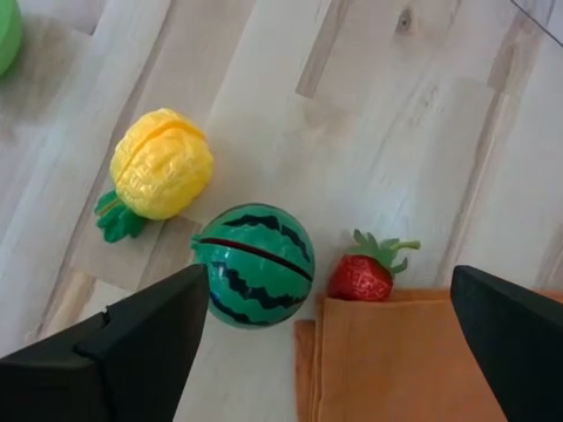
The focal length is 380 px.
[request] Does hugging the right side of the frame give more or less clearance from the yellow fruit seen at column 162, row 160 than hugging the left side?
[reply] more
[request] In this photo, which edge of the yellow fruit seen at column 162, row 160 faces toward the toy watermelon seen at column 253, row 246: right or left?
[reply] right
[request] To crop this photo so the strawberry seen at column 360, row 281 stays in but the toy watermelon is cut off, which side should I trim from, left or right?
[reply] left
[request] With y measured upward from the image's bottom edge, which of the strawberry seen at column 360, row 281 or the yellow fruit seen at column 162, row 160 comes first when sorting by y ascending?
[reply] the strawberry
